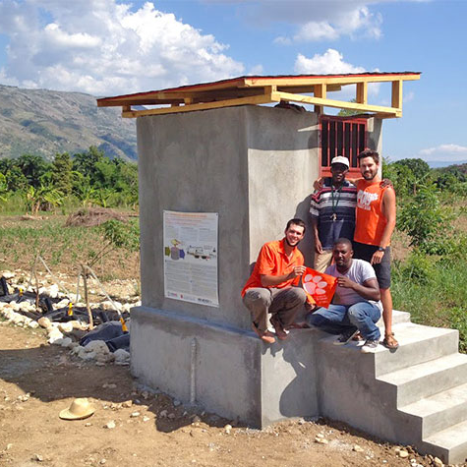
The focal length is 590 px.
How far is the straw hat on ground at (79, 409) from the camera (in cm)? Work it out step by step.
Opposite edges: (59, 413), (95, 409)
Real span ≈ 33.3 cm
Apparent span = √((95 − 59)² + (413 − 409)²) = 36 px
Distance from the camera = focal length × real span / apparent span = 590 × 33.3 / 36 = 545.8 cm
